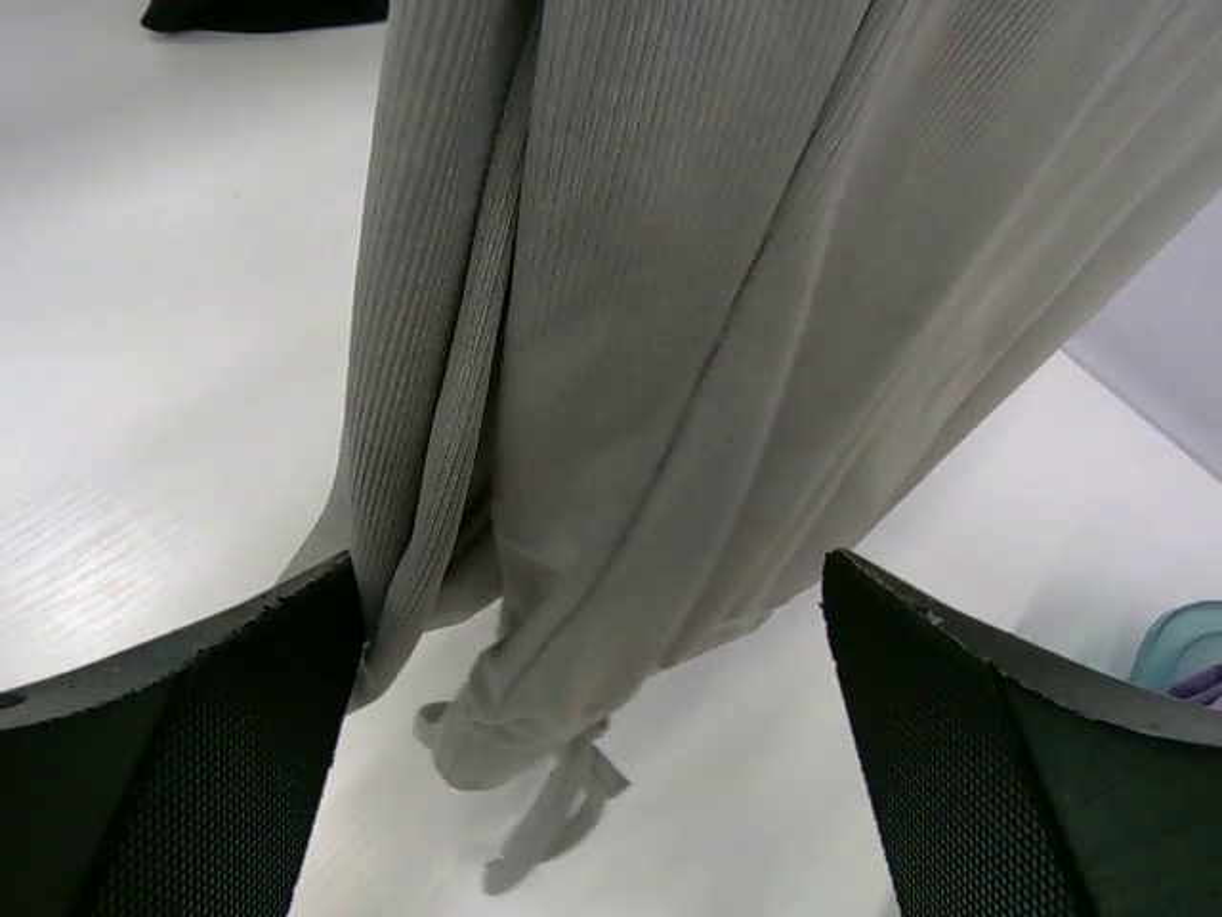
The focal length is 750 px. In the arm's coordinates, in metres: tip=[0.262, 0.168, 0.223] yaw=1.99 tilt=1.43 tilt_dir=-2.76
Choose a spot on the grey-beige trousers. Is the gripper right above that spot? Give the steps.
Grey-beige trousers: pixel (669, 325)
Where the gripper would land: (592, 566)
Error right in the picture ~ -0.005 m (measured parallel to the ground, though from here the point appears right of the landing spot)
Error up in the picture ~ 0.011 m
Picture right, in the arm's axes = (cos(yaw), sin(yaw)) = (cos(1.99), sin(1.99)) = (-0.407, 0.913)
Picture up, in the arm's axes = (-sin(yaw), cos(yaw)) = (-0.913, -0.407)
Move = error right * picture right + error up * picture up = -0.005 * (-0.407, 0.913) + 0.011 * (-0.913, -0.407) = (-0.008, -0.009) m
Goal = tip + move = (0.262, 0.168) + (-0.008, -0.009) = (0.254, 0.159) m
Length of the move = sqrt((-0.008)**2 + (-0.009)**2) = 0.012 m
Lined up (within 0.02 m)? 0.012 < 0.02, so yes
